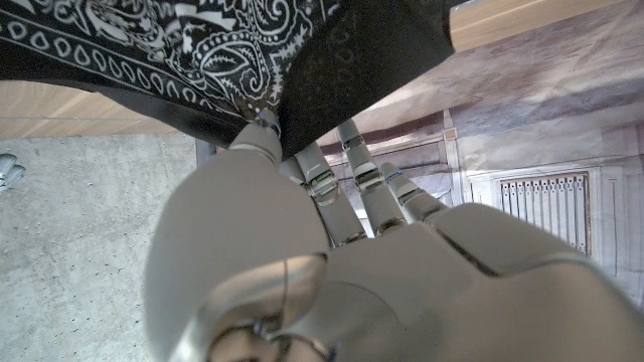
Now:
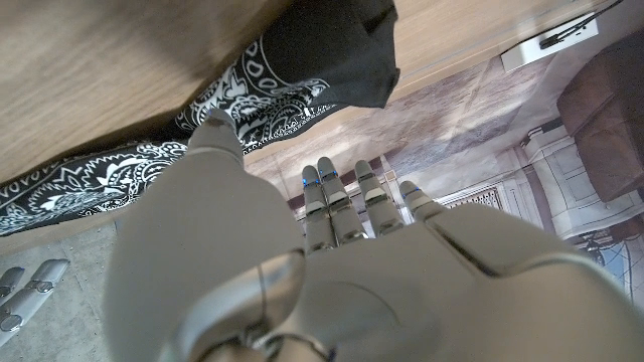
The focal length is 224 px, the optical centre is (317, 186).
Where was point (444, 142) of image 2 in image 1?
[531, 104]
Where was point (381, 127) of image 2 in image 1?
[455, 77]
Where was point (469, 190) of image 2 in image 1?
[547, 168]
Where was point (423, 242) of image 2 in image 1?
on the gripper
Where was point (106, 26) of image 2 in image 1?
out of view
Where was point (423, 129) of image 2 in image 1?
[507, 85]
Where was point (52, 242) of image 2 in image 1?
[153, 134]
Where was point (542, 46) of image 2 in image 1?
out of view
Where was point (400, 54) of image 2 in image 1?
out of view
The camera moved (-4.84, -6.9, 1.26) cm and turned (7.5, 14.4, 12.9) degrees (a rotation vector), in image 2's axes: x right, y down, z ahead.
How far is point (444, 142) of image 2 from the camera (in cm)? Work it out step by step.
In image 1: (531, 104)
Lens distortion: small, but non-square pixels can throw off triangulation
Depth by eye ≈ 59.6 cm
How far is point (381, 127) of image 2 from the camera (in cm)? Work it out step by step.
In image 1: (455, 77)
Lens distortion: small, but non-square pixels can throw off triangulation
Depth by eye ≈ 63.2 cm
